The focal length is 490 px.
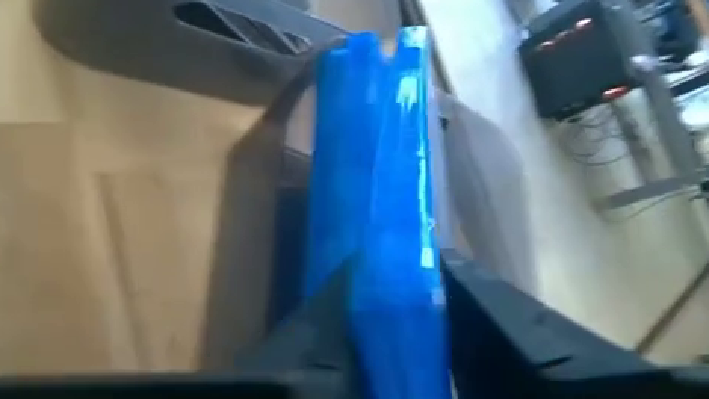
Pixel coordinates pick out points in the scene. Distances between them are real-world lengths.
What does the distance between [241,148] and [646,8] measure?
9.618ft

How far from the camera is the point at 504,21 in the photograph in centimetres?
257.1

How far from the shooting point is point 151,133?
8.42 inches

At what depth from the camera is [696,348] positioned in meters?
2.831

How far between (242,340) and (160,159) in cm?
8.6

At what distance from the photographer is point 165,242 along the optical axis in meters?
0.203

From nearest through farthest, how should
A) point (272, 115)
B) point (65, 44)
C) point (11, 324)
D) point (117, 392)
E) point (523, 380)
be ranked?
point (117, 392), point (523, 380), point (11, 324), point (65, 44), point (272, 115)

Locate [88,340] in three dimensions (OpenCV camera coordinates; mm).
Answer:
(-94, 50, 175)

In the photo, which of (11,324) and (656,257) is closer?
(11,324)

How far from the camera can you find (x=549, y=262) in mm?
2066

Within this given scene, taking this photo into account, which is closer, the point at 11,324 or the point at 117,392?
the point at 117,392

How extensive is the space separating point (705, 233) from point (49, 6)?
424.3 centimetres

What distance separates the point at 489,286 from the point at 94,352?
15.1 cm

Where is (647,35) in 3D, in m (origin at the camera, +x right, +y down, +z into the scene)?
(1.470, -0.822, 2.378)

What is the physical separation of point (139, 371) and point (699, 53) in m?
3.076

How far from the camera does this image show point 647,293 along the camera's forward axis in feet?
8.587

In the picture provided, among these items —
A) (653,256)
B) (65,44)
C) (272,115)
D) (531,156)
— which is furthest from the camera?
(653,256)

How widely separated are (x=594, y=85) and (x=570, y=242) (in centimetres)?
77.6

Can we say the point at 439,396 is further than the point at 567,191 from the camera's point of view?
No

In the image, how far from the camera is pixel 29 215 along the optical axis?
0.174 metres

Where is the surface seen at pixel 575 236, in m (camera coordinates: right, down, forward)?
(1.044, 0.173, 2.295)

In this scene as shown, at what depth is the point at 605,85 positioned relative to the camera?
90.37 inches

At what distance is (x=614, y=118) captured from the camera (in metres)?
2.598
